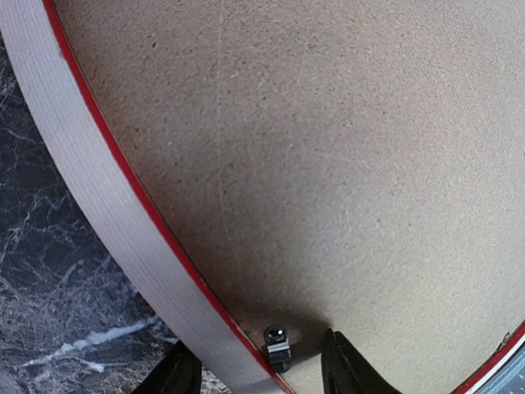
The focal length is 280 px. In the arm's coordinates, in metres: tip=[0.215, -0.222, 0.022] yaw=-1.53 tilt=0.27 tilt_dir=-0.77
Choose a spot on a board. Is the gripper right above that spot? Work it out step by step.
Board: pixel (328, 148)
Spot straight below the gripper: (262, 347)
Offset right in the image ≈ 0.021 m
Offset up in the image ≈ 0.069 m
Image right, in the arm's axes = (cos(yaw), sin(yaw)) = (cos(-1.53), sin(-1.53)) = (0.041, -0.999)
Image up, in the arm's axes = (-sin(yaw), cos(yaw)) = (0.999, 0.041)
Move = offset right · image right + offset up · image up = 0.021 · (0.041, -0.999) + 0.069 · (0.999, 0.041) = (0.070, -0.018) m
Target = tip + move = (0.215, -0.222) + (0.070, -0.018) = (0.285, -0.240) m
Length of the move = √(0.070² + (-0.018)²) = 0.072 m
Lined up (within 0.02 m)? 0.072 ≥ 0.02, so no
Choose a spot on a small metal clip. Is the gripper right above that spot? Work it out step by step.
Small metal clip: pixel (277, 345)
Spot straight below the gripper: (262, 347)
Offset right in the image ≈ 0.006 m
Offset up in the image ≈ 0.000 m
Image right, in the arm's axes = (cos(yaw), sin(yaw)) = (cos(-1.53), sin(-1.53)) = (0.041, -0.999)
Image up, in the arm's axes = (-sin(yaw), cos(yaw)) = (0.999, 0.041)
Move = offset right · image right + offset up · image up = 0.006 · (0.041, -0.999) + 0.000 · (0.999, 0.041) = (0.000, -0.006) m
Target = tip + move = (0.215, -0.222) + (0.000, -0.006) = (0.215, -0.228) m
Length of the move = √(0.000² + (-0.006)²) = 0.006 m
Lined up (within 0.02 m)? 0.006 < 0.02, so yes
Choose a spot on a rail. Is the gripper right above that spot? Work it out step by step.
Rail: pixel (107, 213)
Spot straight below the gripper: (262, 347)
Offset right in the image ≈ -0.042 m
Offset up in the image ≈ 0.056 m
Image right, in the arm's axes = (cos(yaw), sin(yaw)) = (cos(-1.53), sin(-1.53)) = (0.041, -0.999)
Image up, in the arm's axes = (-sin(yaw), cos(yaw)) = (0.999, 0.041)
Move = offset right · image right + offset up · image up = -0.042 · (0.041, -0.999) + 0.056 · (0.999, 0.041) = (0.054, 0.044) m
Target = tip + move = (0.215, -0.222) + (0.054, 0.044) = (0.269, -0.178) m
Length of the move = √(0.054² + 0.044²) = 0.070 m
Lined up (within 0.02 m)? 0.070 ≥ 0.02, so no
